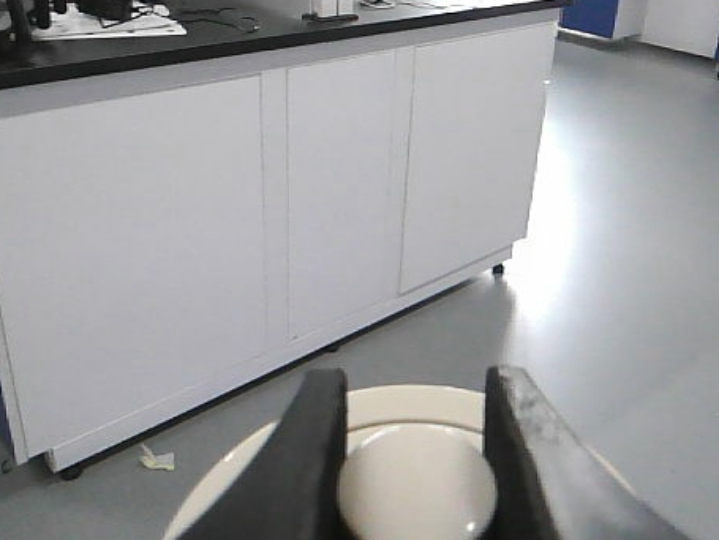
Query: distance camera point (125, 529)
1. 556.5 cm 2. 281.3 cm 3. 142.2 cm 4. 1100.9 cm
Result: 3
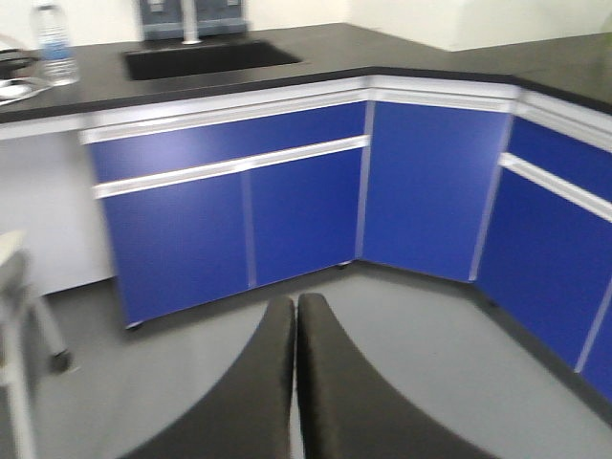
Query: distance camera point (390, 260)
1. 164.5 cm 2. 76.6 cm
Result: 1
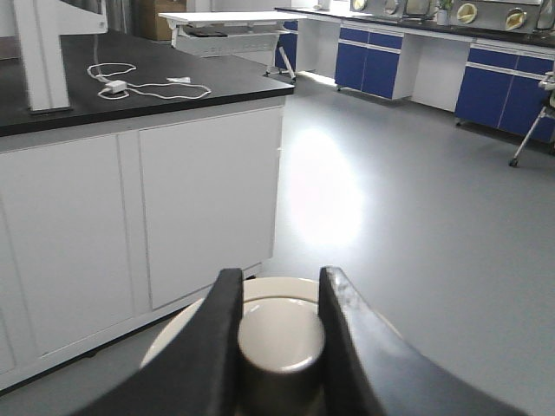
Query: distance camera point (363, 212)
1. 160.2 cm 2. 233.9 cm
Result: 2
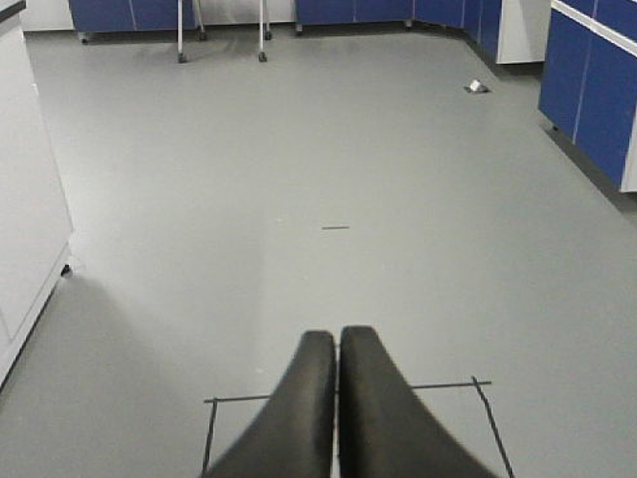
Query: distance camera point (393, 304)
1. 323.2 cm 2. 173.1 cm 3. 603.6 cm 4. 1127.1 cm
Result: 2
